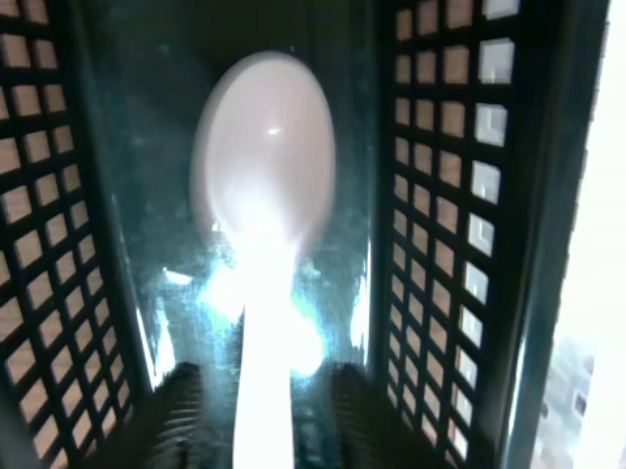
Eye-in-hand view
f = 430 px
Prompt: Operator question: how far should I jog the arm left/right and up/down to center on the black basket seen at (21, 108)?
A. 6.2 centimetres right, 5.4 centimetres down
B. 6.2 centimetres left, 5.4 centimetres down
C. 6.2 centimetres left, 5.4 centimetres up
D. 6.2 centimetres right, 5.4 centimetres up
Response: C

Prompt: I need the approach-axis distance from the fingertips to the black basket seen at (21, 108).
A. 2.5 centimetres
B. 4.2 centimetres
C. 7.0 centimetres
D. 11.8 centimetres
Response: B

